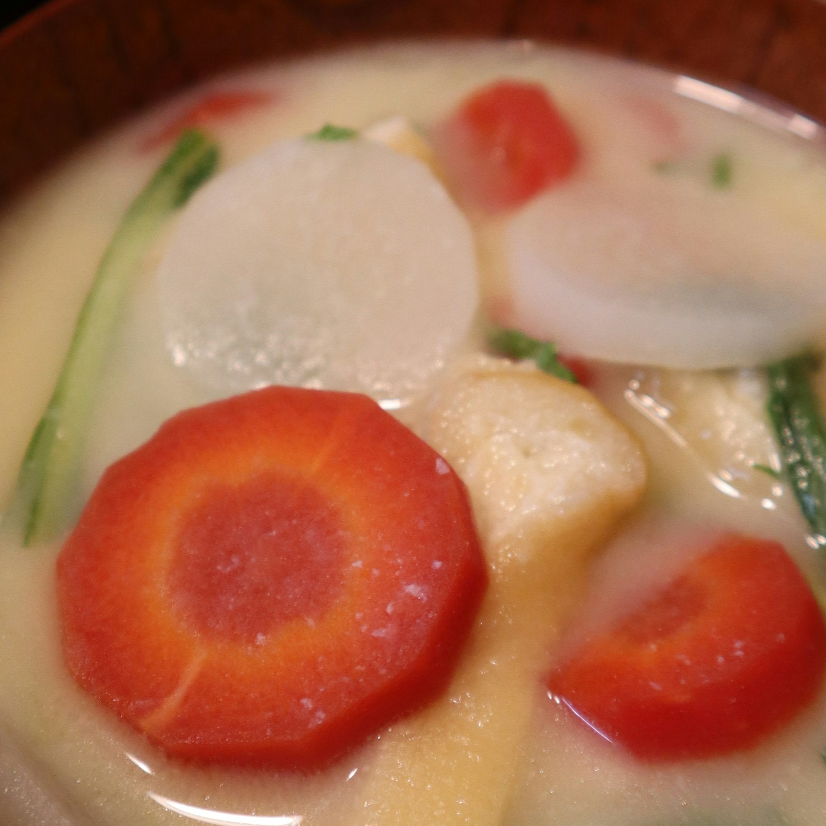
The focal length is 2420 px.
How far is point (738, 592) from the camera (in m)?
0.199
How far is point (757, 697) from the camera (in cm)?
19.5
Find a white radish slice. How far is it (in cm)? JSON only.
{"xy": [666, 276], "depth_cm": 22.1}
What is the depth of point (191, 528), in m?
0.200
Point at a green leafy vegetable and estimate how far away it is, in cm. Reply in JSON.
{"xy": [91, 346], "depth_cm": 22.3}
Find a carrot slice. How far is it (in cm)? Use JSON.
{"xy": [273, 579], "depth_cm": 19.5}
